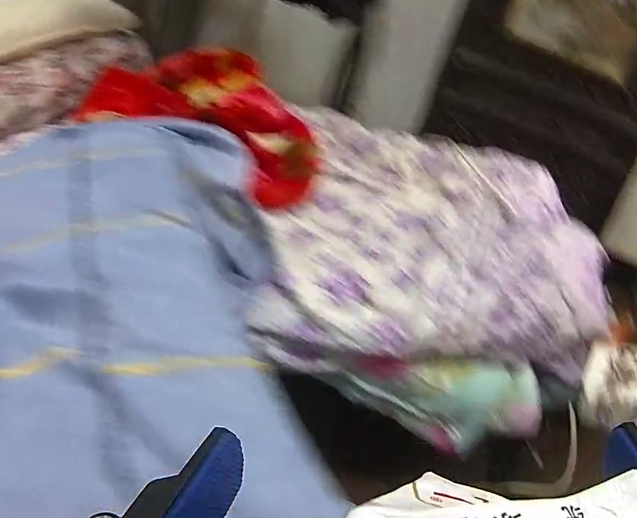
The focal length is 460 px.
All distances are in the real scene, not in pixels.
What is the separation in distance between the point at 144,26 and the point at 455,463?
1803 millimetres

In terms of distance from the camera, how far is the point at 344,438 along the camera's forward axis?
78.5cm

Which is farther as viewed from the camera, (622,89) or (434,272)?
(622,89)

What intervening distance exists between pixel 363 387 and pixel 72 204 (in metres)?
0.409

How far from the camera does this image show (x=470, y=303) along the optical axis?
0.525m

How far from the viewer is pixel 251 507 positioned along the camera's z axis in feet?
0.614

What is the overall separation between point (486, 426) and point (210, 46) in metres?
1.562

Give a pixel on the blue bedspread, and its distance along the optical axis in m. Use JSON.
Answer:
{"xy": [74, 288], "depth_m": 0.253}

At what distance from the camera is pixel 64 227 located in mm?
333

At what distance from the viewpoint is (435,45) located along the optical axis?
4.292 ft

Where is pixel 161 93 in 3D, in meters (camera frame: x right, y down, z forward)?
(-0.372, -0.375, 0.965)

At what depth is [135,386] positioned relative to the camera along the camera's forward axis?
22.8 cm

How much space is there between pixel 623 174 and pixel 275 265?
990mm

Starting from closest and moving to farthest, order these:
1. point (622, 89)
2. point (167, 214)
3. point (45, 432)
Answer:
point (45, 432)
point (167, 214)
point (622, 89)

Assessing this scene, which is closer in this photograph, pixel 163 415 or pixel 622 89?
pixel 163 415

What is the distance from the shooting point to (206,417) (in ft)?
0.731

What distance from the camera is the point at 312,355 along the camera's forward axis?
57.6cm

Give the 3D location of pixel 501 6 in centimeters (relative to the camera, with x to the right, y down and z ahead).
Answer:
(42.7, -66.7, 98.9)
